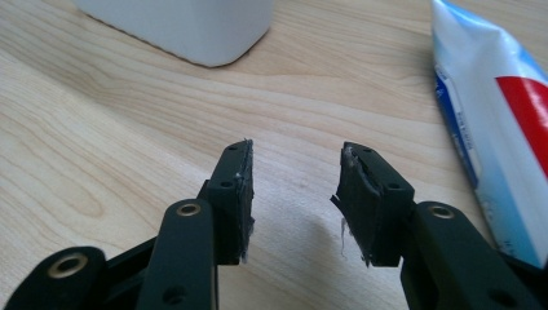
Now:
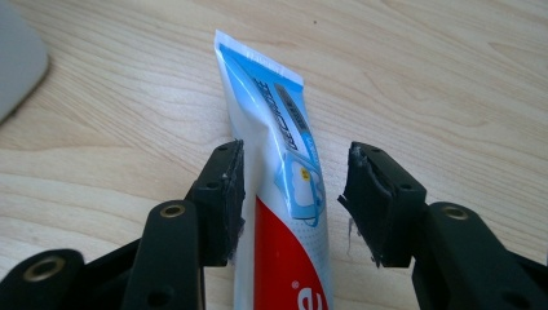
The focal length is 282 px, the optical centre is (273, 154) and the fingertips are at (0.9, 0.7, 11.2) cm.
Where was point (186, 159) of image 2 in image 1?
[388, 87]
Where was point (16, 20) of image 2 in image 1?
out of view
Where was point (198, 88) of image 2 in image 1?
[382, 45]
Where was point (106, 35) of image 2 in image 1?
[303, 13]
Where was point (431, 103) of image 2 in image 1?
out of view
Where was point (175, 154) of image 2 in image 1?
[377, 84]
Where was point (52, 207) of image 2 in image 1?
[287, 111]
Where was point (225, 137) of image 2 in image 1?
[415, 76]
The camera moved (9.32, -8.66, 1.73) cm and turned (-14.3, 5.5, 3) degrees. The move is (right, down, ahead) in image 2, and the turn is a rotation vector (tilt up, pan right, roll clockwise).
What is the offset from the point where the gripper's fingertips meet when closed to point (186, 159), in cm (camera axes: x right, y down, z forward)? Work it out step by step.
In image 1: (388, 87)
Lens distortion: small
Without the rotation = (388, 87) rotated by (14.3, -5.5, -3) degrees = (361, 4)
Shift in x = 361 − 186 = 175 px
Pixels from centre = 361 − 273 = 88 px
Depth = (focal length × move right − pixels from centre × move ahead) / shift = (282 × 9.32 − 88 × 1.73) / 175 = (2628.24 − 152.24) / 175 = 2476 / 175 = 14.1 cm
Right of the camera = (x − centre x) × depth / focal length = (186 − 273) × 14.1 / 282 = -4.4 cm
Down from the camera = (y − centre y) × depth / focal length = (159 − 154) × 14.1 / 282 = 0.2 cm
From the fingertips = (right, down, depth) − fingertips = (-4.4, 0.2, 14.1) − (0.9, 0.7, 11.2) = (-5.3, -0.5, 2.9) cm
Between the fingers? no
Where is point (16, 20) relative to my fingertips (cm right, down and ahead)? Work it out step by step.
In image 1: out of view, so can't triangulate
Depth by eye ≈ 12.7 cm
Right of the camera = (x − centre x) × depth / focal length = (16 − 273) × 12.7 / 282 = -11.6 cm
Down from the camera = (y − centre y) × depth / focal length = (20 − 154) × 12.7 / 282 = -6.0 cm
From the fingertips = (right, down, depth) − fingertips = (-11.6, -6.0, 12.7) − (0.9, 0.7, 11.2) = (-12.5, -6.7, 1.5) cm
Between the fingers? no
